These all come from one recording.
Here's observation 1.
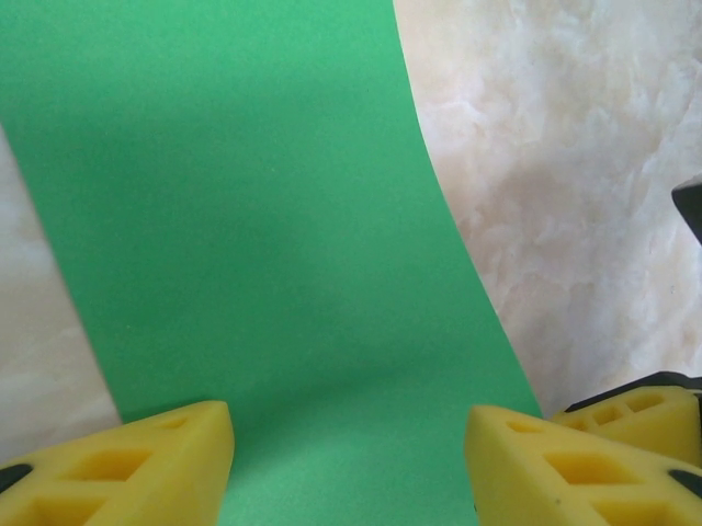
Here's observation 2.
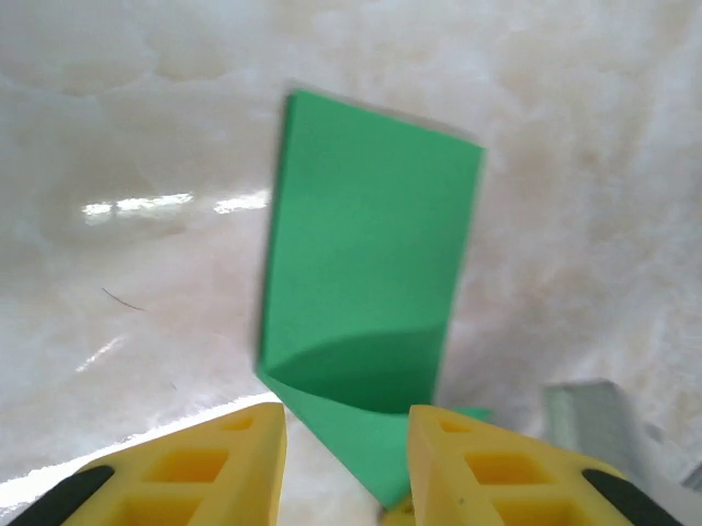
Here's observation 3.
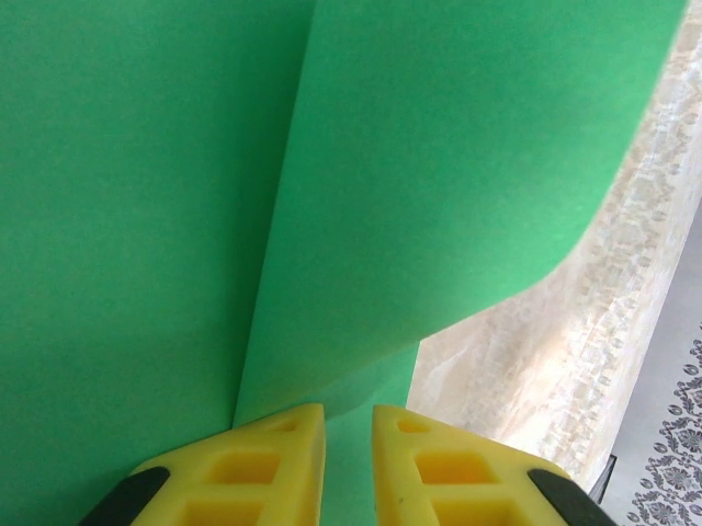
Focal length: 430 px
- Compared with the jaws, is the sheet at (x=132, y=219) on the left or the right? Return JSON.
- {"estimate": "left"}
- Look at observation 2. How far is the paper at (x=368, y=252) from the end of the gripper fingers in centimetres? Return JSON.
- {"estimate_cm": 8.8}
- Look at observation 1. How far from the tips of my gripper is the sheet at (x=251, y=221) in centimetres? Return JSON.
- {"estimate_cm": 4.9}
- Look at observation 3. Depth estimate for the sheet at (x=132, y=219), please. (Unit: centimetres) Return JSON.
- {"estimate_cm": 5.3}
